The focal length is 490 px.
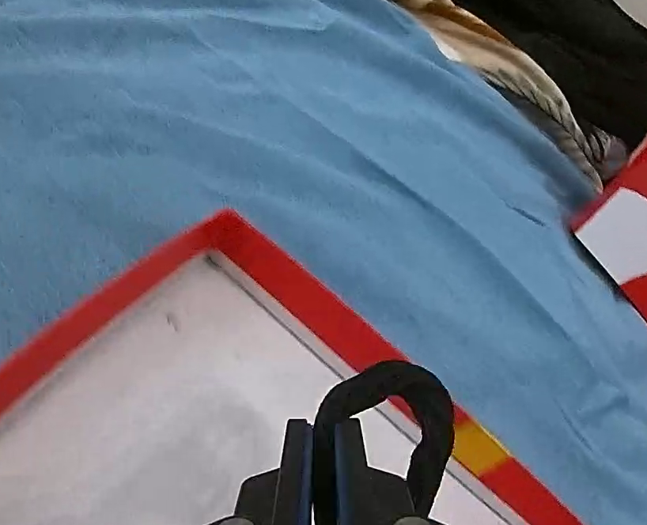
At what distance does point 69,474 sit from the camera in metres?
0.127

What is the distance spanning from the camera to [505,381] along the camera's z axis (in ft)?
0.801

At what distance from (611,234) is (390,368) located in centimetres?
34.4

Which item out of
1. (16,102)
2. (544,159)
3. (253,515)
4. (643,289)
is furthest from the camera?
(544,159)

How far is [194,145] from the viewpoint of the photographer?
0.245 m

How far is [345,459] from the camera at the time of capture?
0.100 meters

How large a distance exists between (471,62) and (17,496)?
0.519 meters

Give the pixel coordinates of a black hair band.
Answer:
[420, 412]

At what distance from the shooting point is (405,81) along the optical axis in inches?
15.33

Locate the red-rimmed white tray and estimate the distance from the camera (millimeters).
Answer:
[345,324], 186 millimeters

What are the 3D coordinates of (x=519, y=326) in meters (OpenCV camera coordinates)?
(0.118, 0.037, 0.275)

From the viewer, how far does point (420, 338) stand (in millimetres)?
235

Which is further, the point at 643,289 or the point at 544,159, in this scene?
the point at 544,159

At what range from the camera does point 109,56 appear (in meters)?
0.259

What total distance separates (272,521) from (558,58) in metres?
0.564

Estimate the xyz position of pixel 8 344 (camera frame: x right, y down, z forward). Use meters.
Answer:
(-0.111, 0.026, 0.144)

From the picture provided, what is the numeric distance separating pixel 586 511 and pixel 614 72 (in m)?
0.521

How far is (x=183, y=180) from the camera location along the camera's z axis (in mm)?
227

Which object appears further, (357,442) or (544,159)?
(544,159)
